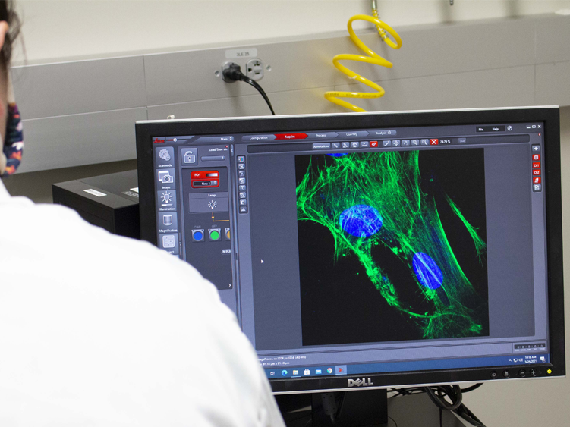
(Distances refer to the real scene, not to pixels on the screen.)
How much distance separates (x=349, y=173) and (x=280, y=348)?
0.26m

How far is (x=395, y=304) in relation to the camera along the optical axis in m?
0.85

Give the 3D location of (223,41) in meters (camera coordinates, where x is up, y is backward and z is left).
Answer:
(0.45, -1.58, 0.16)

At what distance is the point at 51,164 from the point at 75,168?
0.09m

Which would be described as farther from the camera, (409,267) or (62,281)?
(409,267)

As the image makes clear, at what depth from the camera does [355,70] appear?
158 cm

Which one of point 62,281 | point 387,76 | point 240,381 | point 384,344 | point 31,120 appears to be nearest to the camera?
point 62,281

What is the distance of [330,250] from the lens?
848 millimetres

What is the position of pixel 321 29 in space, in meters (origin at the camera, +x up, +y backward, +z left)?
(0.50, -1.67, -0.10)

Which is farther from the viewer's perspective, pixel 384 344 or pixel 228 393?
pixel 384 344

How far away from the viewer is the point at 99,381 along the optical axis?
0.38 m

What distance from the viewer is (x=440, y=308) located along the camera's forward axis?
855mm

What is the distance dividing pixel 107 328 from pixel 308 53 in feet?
4.11

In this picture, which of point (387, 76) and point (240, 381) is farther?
point (387, 76)

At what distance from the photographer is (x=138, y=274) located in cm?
43

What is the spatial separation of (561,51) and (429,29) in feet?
1.36

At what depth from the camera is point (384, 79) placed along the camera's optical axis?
160 centimetres

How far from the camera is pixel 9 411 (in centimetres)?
35

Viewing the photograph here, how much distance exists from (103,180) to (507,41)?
1.19 meters

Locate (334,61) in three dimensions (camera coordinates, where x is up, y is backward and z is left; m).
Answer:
(0.38, -1.53, -0.12)

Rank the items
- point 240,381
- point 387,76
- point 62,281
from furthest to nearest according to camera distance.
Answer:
point 387,76 > point 240,381 > point 62,281

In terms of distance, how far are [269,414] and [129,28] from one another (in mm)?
1230

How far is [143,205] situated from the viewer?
834 mm
